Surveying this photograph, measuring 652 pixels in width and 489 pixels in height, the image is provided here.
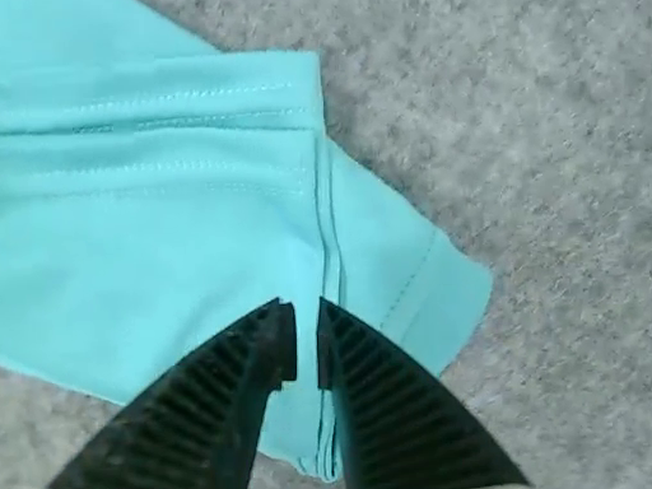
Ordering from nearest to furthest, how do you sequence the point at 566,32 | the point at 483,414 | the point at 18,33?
the point at 18,33 → the point at 566,32 → the point at 483,414

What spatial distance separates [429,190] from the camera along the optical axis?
0.189m

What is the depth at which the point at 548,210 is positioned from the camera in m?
0.198

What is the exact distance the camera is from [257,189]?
0.175 meters

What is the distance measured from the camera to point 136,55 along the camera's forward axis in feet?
0.530

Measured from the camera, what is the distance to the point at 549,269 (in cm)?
20.4

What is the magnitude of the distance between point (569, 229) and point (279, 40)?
0.116 metres

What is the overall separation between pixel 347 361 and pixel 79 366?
109mm

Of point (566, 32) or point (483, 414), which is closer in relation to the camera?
point (566, 32)

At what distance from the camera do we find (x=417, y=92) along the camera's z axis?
0.180m

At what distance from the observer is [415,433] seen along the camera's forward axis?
0.093 metres

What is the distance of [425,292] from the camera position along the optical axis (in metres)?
0.192

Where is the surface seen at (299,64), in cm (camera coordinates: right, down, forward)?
(-0.8, -5.2, 16.7)

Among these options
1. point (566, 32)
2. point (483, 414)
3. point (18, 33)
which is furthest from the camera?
point (483, 414)

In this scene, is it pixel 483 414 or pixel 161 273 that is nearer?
pixel 161 273

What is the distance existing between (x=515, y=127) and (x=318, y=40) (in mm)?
68

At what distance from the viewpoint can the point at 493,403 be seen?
0.708 feet

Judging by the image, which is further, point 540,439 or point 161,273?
point 540,439

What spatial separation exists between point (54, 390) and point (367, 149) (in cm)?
12.9

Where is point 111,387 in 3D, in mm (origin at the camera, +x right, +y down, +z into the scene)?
(-69, 46, 185)

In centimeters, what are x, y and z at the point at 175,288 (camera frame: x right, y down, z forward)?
(-4.7, 1.4, 18.0)

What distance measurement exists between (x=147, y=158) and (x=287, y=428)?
100 mm

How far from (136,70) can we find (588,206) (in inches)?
5.96
